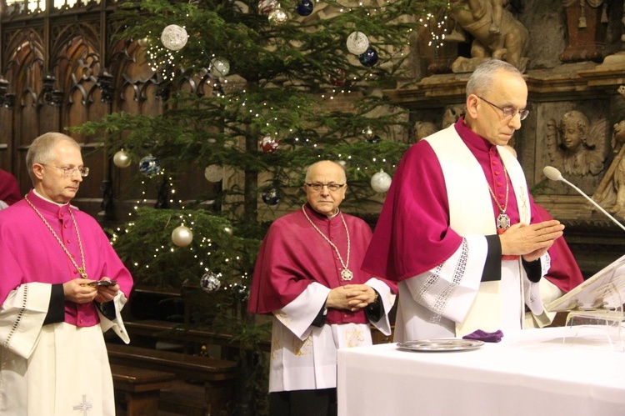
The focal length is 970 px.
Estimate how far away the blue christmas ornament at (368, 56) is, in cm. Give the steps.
Endpoints: (361, 64), (376, 51)
Actual size ≈ 12.3 cm
Apparent size = √((376 − 361)² + (64 − 51)²) = 20 px
Depth = focal length × actual size ÷ apparent size = 970 × 12.3 ÷ 20 = 596.5 cm
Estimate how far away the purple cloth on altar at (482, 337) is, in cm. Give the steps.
Endpoints: (462, 336), (503, 337)
Actual size ≈ 12.2 cm
Apparent size = √((503 − 462)² + (337 − 336)²) = 41 px
Depth = focal length × actual size ÷ apparent size = 970 × 12.2 ÷ 41 = 288.6 cm
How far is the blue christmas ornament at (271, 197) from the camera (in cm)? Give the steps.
Endpoints: (261, 197), (279, 197)
Actual size ≈ 11.5 cm
Apparent size = 279 − 261 = 18 px
Depth = focal length × actual size ÷ apparent size = 970 × 11.5 ÷ 18 = 619.7 cm
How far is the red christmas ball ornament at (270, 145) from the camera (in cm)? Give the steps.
Endpoints: (259, 144), (278, 144)
Actual size ≈ 11.9 cm
Apparent size = 278 − 259 = 19 px
Depth = focal length × actual size ÷ apparent size = 970 × 11.9 ÷ 19 = 607.5 cm
